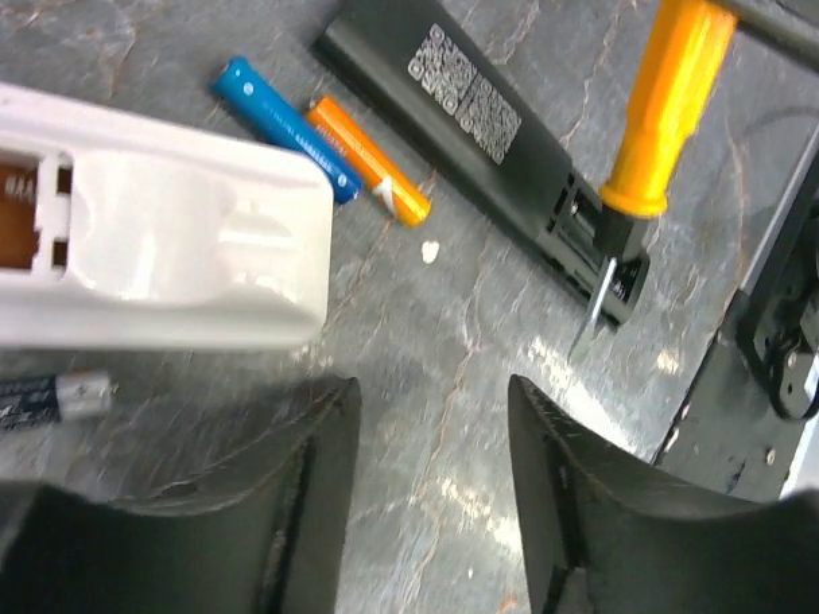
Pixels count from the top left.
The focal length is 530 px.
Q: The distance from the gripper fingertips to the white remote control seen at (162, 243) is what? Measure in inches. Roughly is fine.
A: 3 in
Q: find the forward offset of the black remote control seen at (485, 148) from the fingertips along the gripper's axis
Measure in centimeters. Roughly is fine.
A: 6 cm
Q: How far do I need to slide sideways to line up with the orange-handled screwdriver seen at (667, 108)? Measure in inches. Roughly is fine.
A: Right 2 in
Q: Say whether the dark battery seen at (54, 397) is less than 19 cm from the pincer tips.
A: Yep
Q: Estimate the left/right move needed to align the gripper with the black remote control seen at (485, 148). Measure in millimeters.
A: Right 17 mm
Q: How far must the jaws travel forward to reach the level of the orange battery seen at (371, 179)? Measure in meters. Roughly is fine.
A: 0.05 m
